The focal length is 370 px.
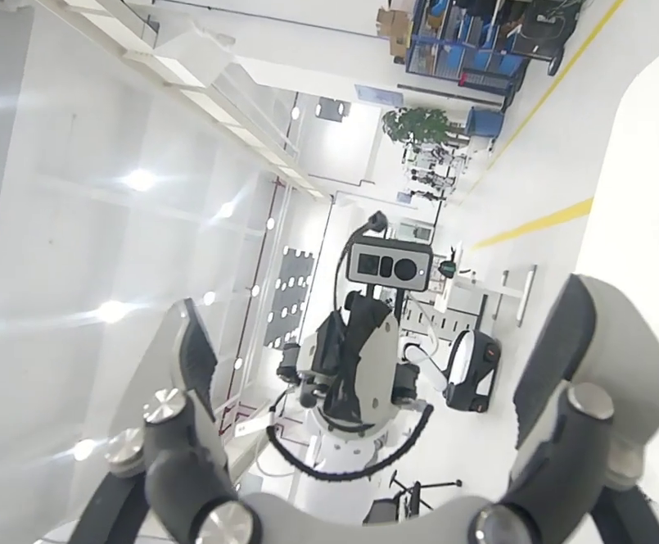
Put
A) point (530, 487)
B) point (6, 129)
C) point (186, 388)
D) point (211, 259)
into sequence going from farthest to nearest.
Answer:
1. point (211, 259)
2. point (6, 129)
3. point (186, 388)
4. point (530, 487)

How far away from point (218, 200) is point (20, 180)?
10.468ft

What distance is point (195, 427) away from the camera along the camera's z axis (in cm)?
9.2

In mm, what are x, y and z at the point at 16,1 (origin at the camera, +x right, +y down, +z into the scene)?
(-2764, -2420, 3642)

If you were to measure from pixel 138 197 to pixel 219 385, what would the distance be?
13.307 ft

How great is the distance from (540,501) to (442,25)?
17.415ft

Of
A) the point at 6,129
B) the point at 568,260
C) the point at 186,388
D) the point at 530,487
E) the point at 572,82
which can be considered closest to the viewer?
the point at 530,487

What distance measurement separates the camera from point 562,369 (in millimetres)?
85

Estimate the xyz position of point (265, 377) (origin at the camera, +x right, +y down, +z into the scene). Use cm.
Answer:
(-136.3, 237.6, 833.2)

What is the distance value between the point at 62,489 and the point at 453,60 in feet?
24.382

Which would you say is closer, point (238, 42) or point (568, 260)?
point (568, 260)

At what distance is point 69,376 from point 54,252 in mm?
1609

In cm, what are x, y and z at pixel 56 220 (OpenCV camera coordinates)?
(-291.0, -54.4, 432.1)

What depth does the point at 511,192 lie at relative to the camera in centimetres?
371.1

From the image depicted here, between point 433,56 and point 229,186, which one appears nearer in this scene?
point 433,56

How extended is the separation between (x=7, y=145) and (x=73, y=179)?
2.233 feet

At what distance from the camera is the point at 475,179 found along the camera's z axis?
5724 millimetres

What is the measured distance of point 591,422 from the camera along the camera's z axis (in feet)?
0.236

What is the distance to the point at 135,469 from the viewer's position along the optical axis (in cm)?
8.8

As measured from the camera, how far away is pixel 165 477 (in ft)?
0.261

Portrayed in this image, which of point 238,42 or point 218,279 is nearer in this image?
point 238,42

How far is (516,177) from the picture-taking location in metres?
3.631

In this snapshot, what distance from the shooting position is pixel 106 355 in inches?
206.63
